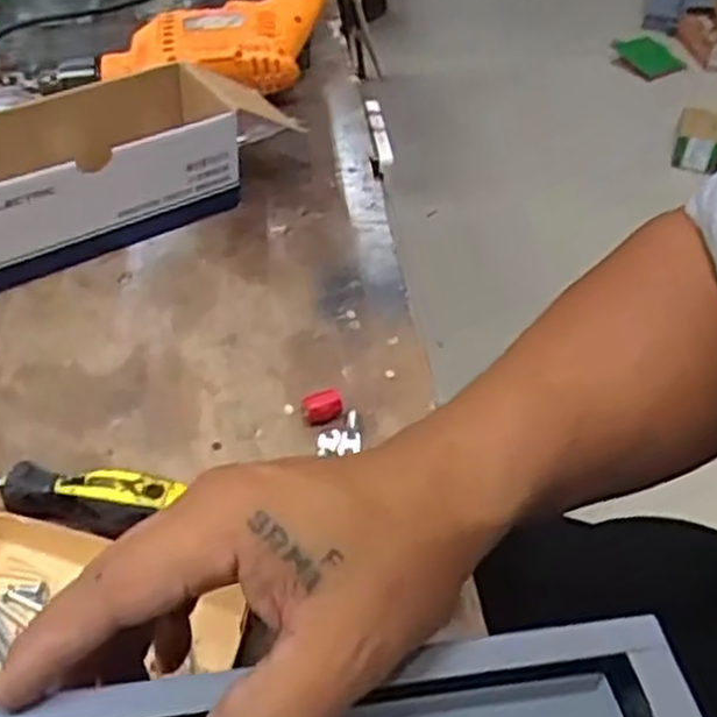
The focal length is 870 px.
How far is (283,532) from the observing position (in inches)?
10.56

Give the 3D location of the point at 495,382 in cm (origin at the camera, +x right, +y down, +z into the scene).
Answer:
(5.6, 0.9, 36.8)

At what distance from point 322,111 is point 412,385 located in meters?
0.34

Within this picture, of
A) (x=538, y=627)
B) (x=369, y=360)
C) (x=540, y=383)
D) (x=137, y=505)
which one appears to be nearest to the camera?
(x=538, y=627)

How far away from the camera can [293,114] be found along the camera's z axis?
741 millimetres

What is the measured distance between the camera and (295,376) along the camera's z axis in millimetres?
529

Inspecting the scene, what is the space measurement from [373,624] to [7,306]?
0.39 m

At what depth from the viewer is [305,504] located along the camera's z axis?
276 mm

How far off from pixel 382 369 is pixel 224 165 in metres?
0.21

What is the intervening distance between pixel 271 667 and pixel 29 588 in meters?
0.20

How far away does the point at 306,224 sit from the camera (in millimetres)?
647

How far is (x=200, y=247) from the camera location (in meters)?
0.61

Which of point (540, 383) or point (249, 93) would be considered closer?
point (540, 383)

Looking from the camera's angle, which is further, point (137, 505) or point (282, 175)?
point (282, 175)

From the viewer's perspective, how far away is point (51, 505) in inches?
16.90

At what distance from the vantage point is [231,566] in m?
0.27

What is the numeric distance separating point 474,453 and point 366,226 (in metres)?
0.36

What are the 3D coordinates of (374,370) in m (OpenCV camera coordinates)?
(0.009, 0.007, 0.531)

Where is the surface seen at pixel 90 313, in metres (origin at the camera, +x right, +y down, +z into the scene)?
(-0.178, -0.029, 0.562)

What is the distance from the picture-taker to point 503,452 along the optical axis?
0.32 meters

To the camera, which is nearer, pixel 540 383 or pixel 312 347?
pixel 540 383

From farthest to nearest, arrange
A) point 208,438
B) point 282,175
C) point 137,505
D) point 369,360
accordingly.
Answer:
point 282,175 → point 369,360 → point 208,438 → point 137,505

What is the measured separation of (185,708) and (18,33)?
2.248 feet
